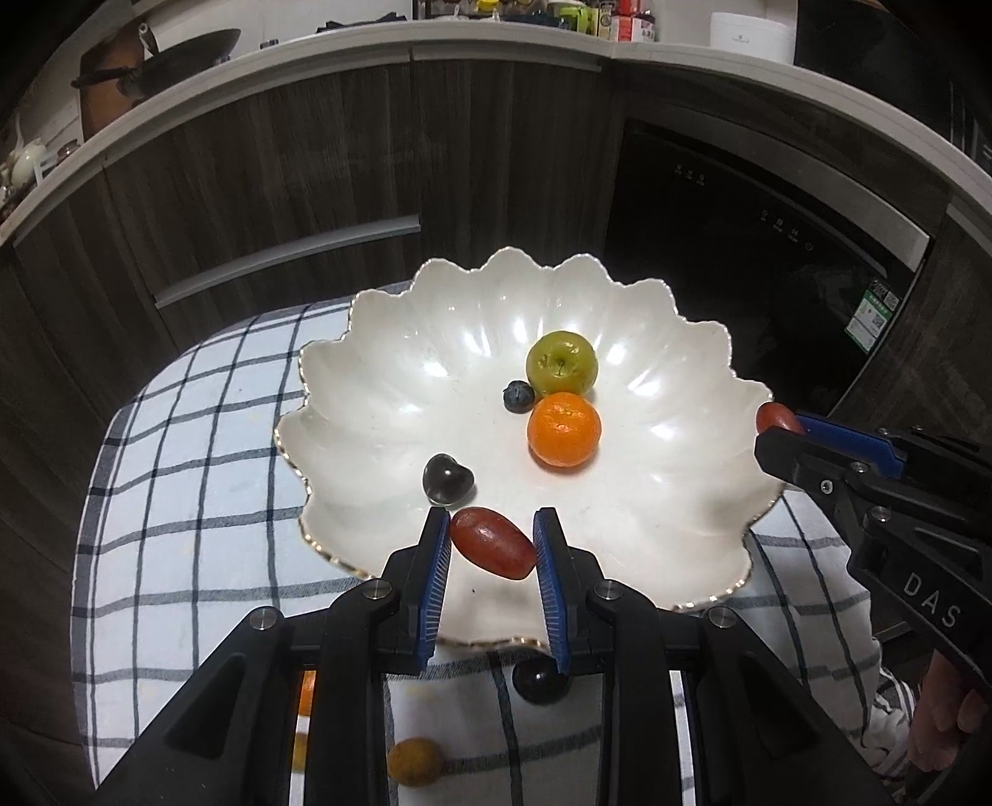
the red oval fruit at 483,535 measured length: 3 cm
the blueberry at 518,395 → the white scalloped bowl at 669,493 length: 12 cm
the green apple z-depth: 23 cm
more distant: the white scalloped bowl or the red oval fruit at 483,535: The white scalloped bowl
